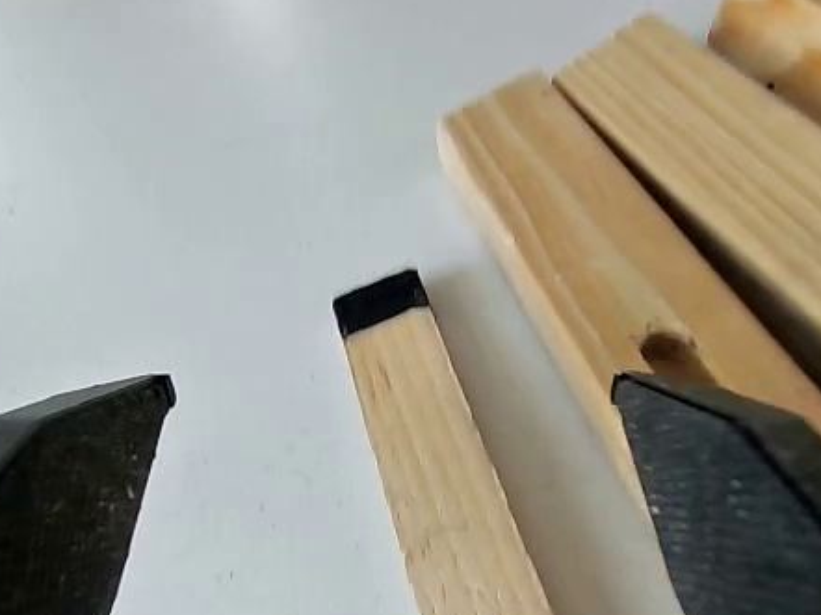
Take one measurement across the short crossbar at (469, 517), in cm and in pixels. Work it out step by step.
True span ≈ 2.6 cm
Endpoints: (399, 545), (508, 502)
Span in pixels = √((508 − 399)² + (545 − 502)²) = 117 px
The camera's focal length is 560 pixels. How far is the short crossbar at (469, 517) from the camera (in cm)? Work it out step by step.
Distance = focal length × true span ÷ span in pixels = 560 × 2.6 ÷ 117 = 12.4 cm
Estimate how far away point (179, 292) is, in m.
0.188
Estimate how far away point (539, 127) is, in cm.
17.5
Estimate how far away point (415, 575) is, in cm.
11.9
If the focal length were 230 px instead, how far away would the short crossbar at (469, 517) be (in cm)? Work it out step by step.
Distance = focal length × true span ÷ span in pixels = 230 × 2.6 ÷ 117 = 5.1 cm
